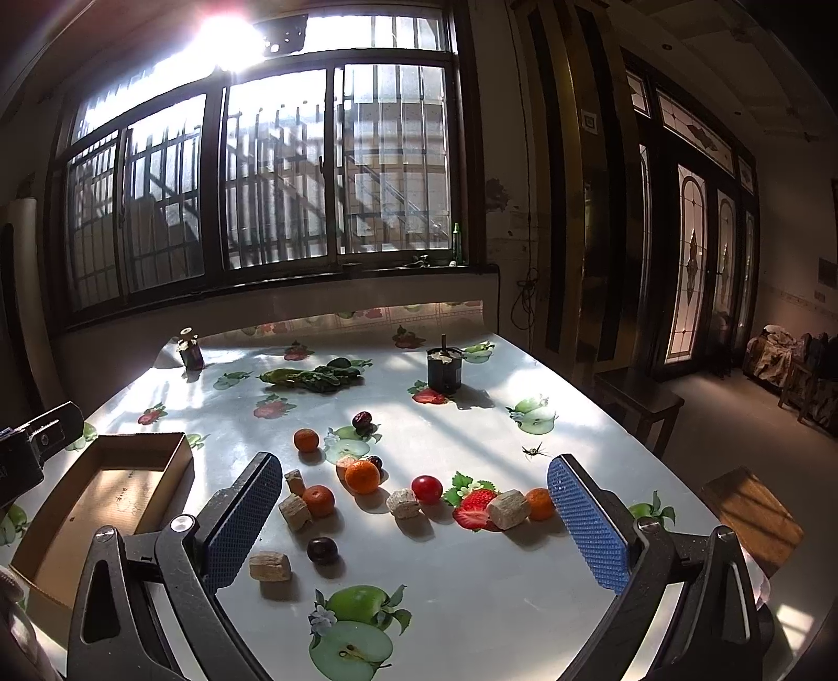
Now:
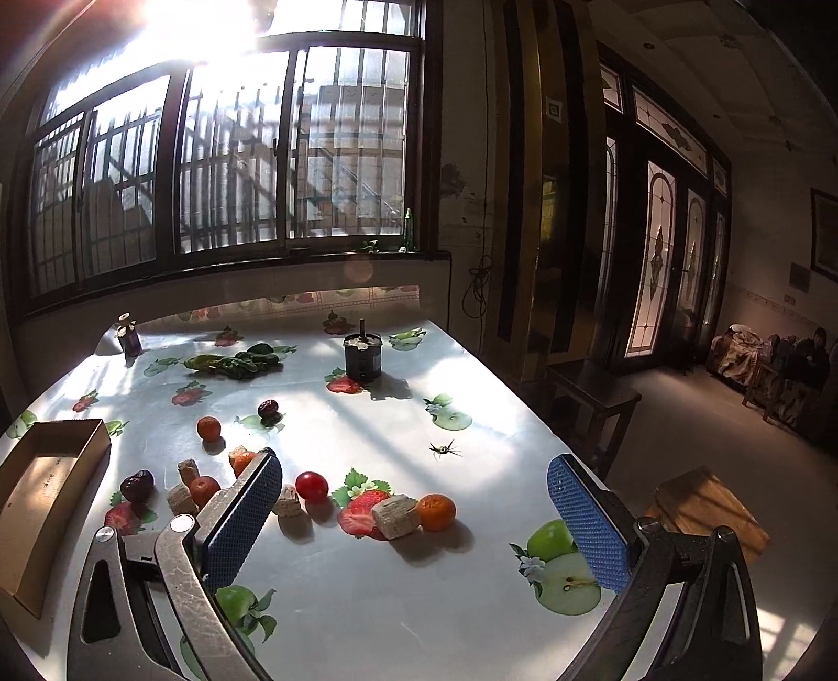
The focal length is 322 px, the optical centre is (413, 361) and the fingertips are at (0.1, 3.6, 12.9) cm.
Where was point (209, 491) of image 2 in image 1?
[325, 499]
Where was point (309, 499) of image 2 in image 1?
[425, 500]
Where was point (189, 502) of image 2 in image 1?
[305, 512]
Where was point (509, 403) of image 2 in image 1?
[586, 408]
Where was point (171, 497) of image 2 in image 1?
[285, 508]
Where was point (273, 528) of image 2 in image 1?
[393, 529]
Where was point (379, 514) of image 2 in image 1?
[498, 508]
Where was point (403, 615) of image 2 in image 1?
[525, 593]
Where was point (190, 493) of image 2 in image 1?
[306, 503]
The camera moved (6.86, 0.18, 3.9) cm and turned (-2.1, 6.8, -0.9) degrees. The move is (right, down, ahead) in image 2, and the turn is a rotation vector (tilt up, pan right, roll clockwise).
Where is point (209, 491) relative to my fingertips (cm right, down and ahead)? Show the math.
Match in image 1: (325, 499)
Lens distortion: too large to triangulate
Estimated depth ~ 23.7 cm
Right of the camera ~ -19.0 cm
Down from the camera ~ 12.0 cm
From the fingertips = (right, down, depth) - fingertips = (-19.0, 12.0, 23.7) - (0.1, 3.6, 12.9) = (-19.1, 8.4, 10.8) cm
Between the fingers? no
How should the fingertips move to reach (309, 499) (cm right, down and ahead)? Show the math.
Match in image 1: (425, 500)
Lens distortion: too large to triangulate
Estimated depth ~ 25.7 cm
Right of the camera ~ -9.2 cm
Down from the camera ~ 12.2 cm
From the fingertips = (right, down, depth) - fingertips = (-9.2, 12.2, 25.7) - (0.1, 3.6, 12.9) = (-9.3, 8.6, 12.8) cm
Between the fingers? no
